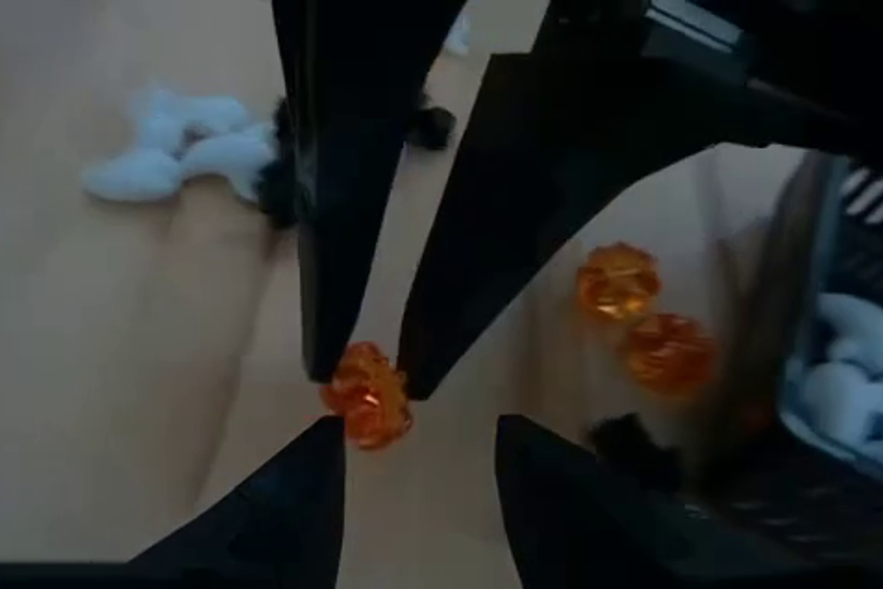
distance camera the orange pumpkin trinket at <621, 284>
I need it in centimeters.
17.6
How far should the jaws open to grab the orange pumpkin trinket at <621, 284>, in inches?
0.9
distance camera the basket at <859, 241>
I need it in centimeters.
21.0
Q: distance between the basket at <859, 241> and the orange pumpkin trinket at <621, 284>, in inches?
4.2
